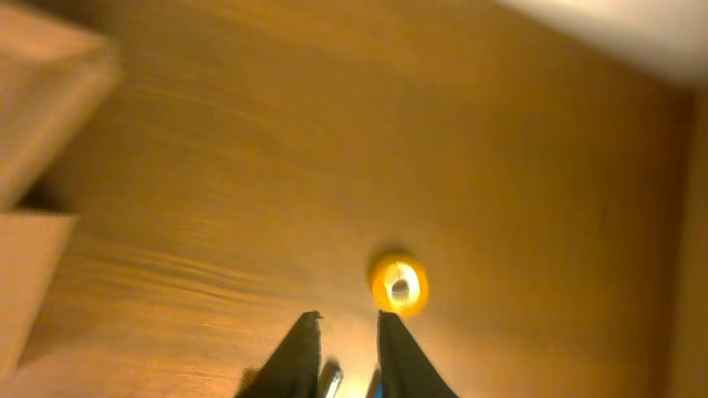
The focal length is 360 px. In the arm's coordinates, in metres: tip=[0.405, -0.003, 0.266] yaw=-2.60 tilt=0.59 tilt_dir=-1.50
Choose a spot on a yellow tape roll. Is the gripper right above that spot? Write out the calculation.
Yellow tape roll: at (396, 274)
Spot straight below the gripper: (271, 257)
Offset right in the image: about 0.126 m
Offset up in the image: about -0.017 m
Image right, in the arm's axes = (cos(yaw), sin(yaw)) = (cos(-2.60), sin(-2.60)) = (-0.857, -0.516)
Image up, in the arm's axes = (-sin(yaw), cos(yaw)) = (0.516, -0.857)
Move = offset right * image right + offset up * image up = 0.126 * (-0.857, -0.516) + (-0.017) * (0.516, -0.857) = (-0.117, -0.050) m
Target = tip + move = (0.405, -0.003) + (-0.117, -0.050) = (0.288, -0.053) m
Length of the move = sqrt((-0.117)^2 + (-0.050)^2) = 0.127 m
Lined up (within 0.02 m)? 0.127 >= 0.02, so no
